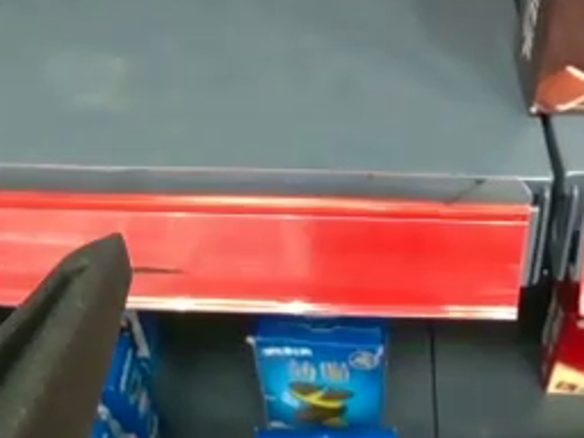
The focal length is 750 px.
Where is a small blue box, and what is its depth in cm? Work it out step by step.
Position in the image: (318, 354)
Opposite edges: (258, 372), (384, 372)
Size in the image = 384 − 258 = 126 px
Real size ≈ 9.8 cm
Distance from the camera = focal length × real size ÷ size in the image = 750 × 9.8 ÷ 126 = 58.3 cm
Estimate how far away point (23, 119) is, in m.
0.27
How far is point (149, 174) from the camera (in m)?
0.25
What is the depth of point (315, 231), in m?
0.25
